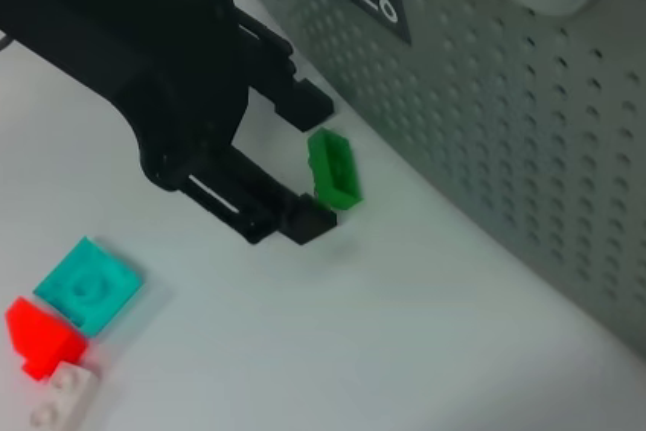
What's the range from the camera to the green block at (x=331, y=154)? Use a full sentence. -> From the lens, the green block at (x=331, y=154) is about 37.0 centimetres away.
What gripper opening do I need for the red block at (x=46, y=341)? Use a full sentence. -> From the image, the width of the red block at (x=46, y=341) is estimated at 3.0 centimetres.
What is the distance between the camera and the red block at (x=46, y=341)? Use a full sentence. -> From the viewpoint of this photo, the red block at (x=46, y=341) is 36.3 centimetres away.
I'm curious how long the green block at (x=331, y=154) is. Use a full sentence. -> In real life, the green block at (x=331, y=154) is about 3.3 centimetres long.
